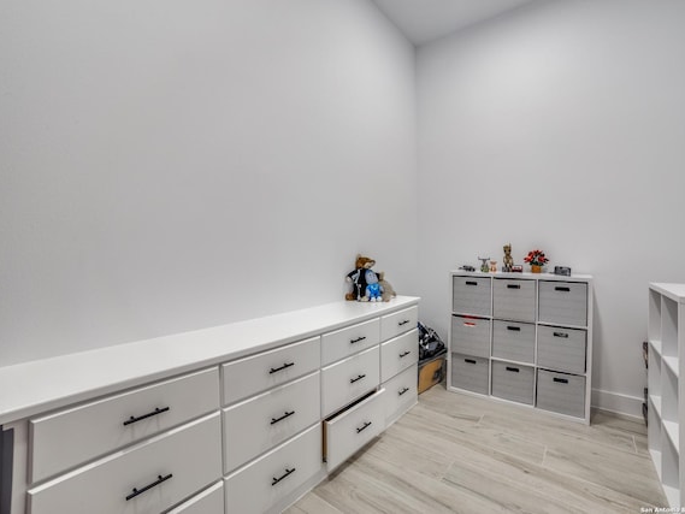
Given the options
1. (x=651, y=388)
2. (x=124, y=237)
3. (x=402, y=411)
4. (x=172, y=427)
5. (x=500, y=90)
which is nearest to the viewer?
(x=172, y=427)

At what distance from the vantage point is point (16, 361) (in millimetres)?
1220

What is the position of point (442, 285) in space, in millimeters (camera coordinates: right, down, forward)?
(947, 272, 3161)

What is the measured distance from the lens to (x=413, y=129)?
10.8ft

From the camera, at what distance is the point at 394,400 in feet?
7.37

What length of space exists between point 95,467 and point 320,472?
1.04m

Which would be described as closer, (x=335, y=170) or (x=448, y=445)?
(x=448, y=445)

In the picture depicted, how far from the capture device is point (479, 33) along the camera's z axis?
9.54 ft

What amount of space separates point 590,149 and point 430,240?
1415 mm

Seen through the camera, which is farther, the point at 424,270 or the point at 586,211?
the point at 424,270

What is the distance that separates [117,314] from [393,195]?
2.24 metres

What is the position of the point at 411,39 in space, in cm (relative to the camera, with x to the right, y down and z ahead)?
(66, -207, 321)

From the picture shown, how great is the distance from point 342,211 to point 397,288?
0.99 metres

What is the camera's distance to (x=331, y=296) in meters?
2.42

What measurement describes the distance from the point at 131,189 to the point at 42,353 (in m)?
0.68

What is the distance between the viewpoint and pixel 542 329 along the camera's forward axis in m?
2.34

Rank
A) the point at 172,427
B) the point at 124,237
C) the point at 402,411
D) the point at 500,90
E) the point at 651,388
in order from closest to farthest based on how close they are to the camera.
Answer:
the point at 172,427, the point at 124,237, the point at 651,388, the point at 402,411, the point at 500,90

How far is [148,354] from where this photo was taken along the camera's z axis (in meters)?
1.32

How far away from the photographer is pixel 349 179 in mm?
2563

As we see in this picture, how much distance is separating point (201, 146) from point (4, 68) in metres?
0.67

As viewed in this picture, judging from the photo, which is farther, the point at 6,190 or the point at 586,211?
the point at 586,211

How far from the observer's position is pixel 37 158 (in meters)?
1.25

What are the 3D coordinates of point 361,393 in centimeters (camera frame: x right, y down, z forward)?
(12, 78, 195)
